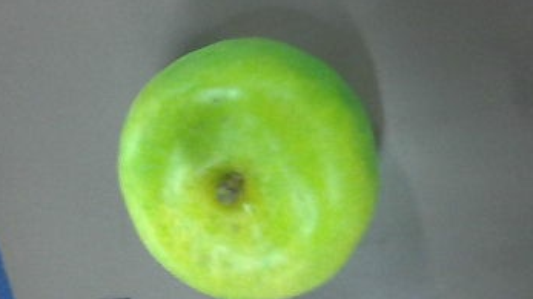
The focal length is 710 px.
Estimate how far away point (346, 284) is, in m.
0.265
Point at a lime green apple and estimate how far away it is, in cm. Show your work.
Pixel: (248, 169)
Opposite edges: (120, 183), (377, 157)
Apparent size = √((377 - 120)² + (183 - 157)²) = 258 px
Real size ≈ 8.3 cm
Depth = focal length × real size / apparent size = 710 × 8.3 / 258 = 22.8 cm
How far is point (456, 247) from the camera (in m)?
0.258
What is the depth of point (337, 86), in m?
0.228
